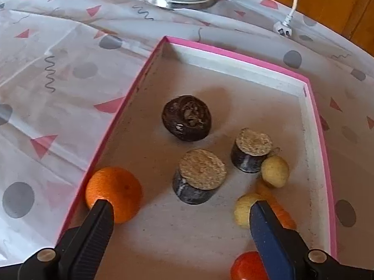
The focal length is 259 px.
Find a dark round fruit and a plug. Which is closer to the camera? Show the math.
Dark round fruit: pixel (187, 118), depth: about 21.5 cm
Plug: pixel (284, 28), depth: about 38.8 cm
Depths: 21.5 < 38.8
Answer: dark round fruit
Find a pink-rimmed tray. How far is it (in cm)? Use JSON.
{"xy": [119, 120], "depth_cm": 20.8}
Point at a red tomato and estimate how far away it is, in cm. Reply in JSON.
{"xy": [248, 271], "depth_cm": 14.4}
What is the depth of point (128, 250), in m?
0.162
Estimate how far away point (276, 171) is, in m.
0.195
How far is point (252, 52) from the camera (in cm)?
34.5
